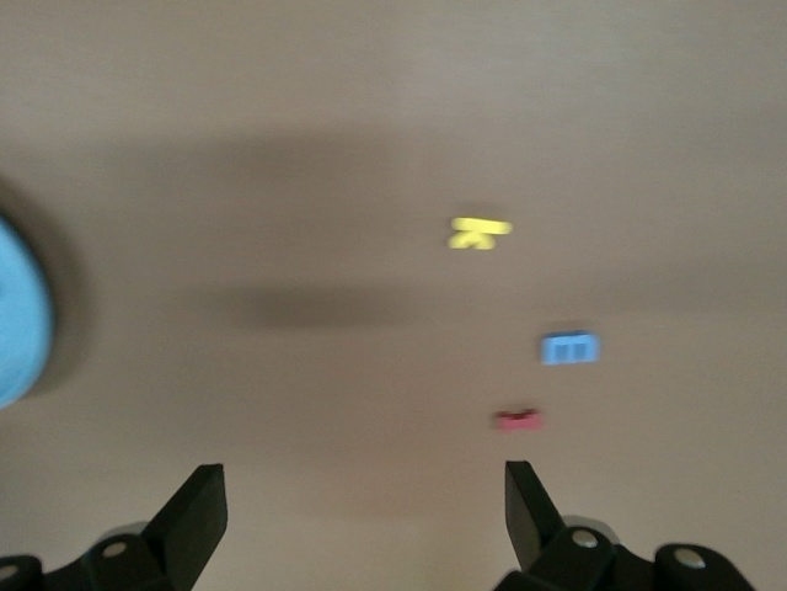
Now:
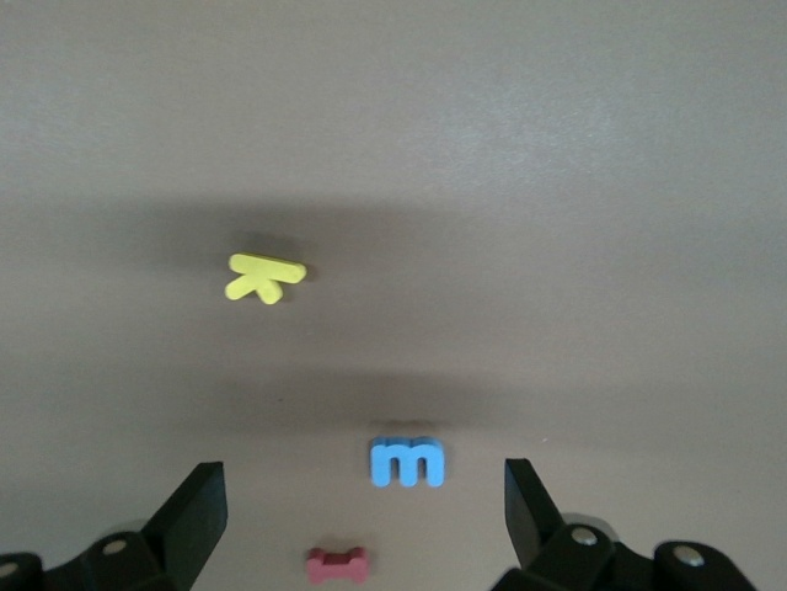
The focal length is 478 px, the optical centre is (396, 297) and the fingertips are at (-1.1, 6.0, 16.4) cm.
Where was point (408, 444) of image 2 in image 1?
[569, 335]
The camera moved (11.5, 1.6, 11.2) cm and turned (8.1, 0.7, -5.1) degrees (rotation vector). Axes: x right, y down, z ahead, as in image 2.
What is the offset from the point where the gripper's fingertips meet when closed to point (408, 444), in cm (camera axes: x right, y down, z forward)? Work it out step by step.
In image 1: (569, 335)
Lens distortion: small
Without the rotation = (569, 335) rotated by (-8.1, -0.7, 5.1) degrees = (559, 419)
Parallax in x = 559 − 408 = 151 px
Pixels from centre = 559 − 396 = 163 px
Depth = (focal length × move right − pixels from centre × move ahead) / parallax = (478 × 11.5 − 163 × 11.2) / 151 = (5497 − 1825.6) / 151 = 3671.4 / 151 = 24.3 cm
Right of the camera = (x − centre x) × depth / focal length = (408 − 396) × 24.3 / 478 = 0.6 cm
Down from the camera = (y − centre y) × depth / focal length = (444 − 297) × 24.3 / 478 = 7.5 cm
From the fingertips = (right, down, depth) − fingertips = (0.6, 7.5, 24.3) − (-1.1, 6.0, 16.4) = (1.7, 1.5, 7.9) cm
Is that point where the fingertips would close? no
